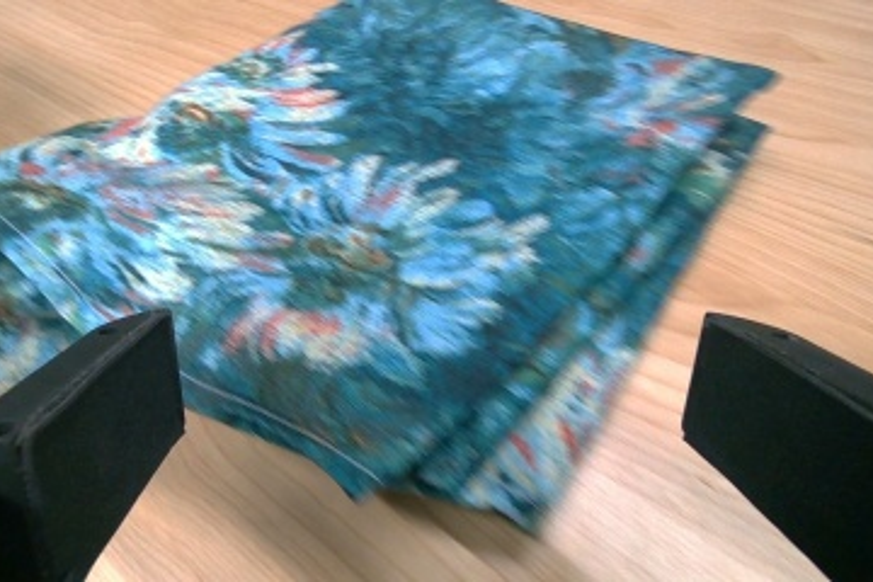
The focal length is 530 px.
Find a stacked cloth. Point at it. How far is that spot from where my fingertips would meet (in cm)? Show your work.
Where the fingertips would meet: pixel (426, 321), depth ≈ 11.2 cm
Stacked cloth: pixel (381, 243), depth ≈ 16.9 cm
Forward = object depth − fingertip depth = 16.9 − 11.2 = 5.7 cm
Right of the fingertips ≈ -1.0 cm
Down from the fingertips ≈ -2.2 cm
Straight-line distance = √(forward² + right² + down²) = √(5.7² + (-1.0)² + (-2.2)²) = 6.2 cm
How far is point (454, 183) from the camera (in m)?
0.19
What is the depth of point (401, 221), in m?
0.18
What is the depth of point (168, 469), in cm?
13.9
